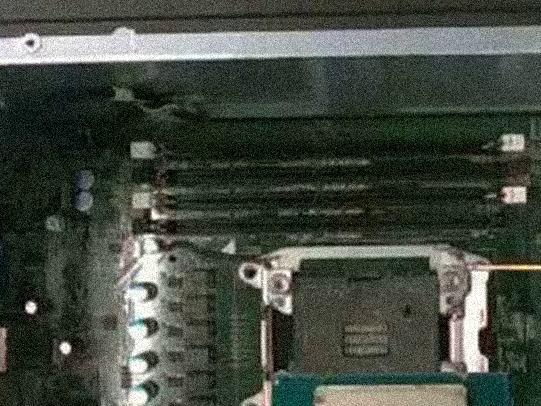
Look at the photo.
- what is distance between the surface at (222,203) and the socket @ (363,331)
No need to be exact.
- 78 mm
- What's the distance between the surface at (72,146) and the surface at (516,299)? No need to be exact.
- 194 mm
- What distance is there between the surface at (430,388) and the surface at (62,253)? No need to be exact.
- 225 mm
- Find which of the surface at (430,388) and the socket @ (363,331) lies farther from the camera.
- the socket @ (363,331)
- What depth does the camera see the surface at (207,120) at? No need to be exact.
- 351 mm
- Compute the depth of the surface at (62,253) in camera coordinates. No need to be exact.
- 356 mm
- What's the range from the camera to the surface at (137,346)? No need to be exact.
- 349 mm
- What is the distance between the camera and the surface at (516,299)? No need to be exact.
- 335 mm
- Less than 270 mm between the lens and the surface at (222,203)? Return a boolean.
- false
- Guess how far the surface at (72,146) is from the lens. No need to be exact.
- 357 mm
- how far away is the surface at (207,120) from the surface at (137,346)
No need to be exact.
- 97 mm
